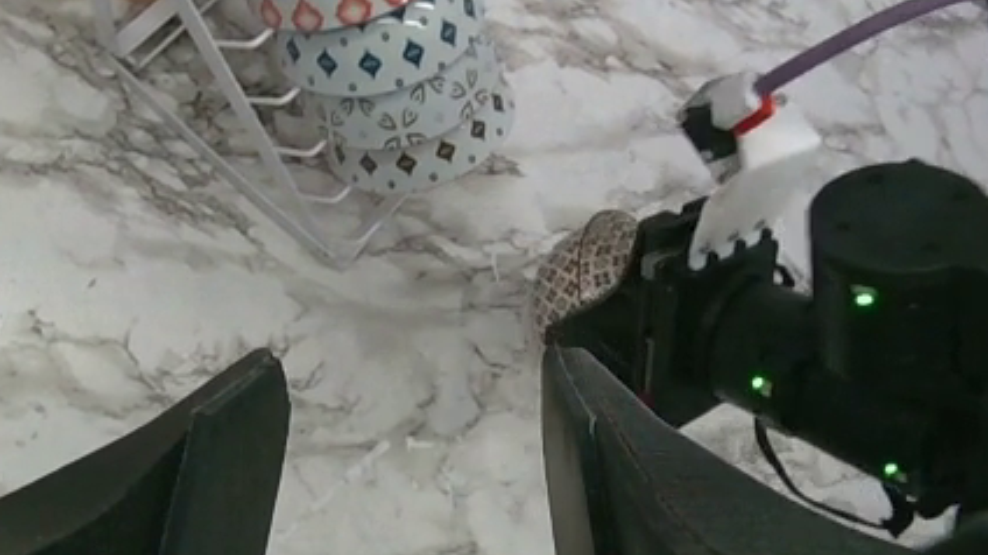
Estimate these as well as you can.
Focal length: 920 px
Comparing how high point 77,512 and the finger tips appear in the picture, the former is lower.
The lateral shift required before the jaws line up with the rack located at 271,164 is 96 mm to the left.
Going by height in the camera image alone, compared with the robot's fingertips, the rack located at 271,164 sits higher.
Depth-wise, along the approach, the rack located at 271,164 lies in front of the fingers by 290 mm.
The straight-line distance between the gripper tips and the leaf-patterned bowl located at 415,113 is 340 mm.
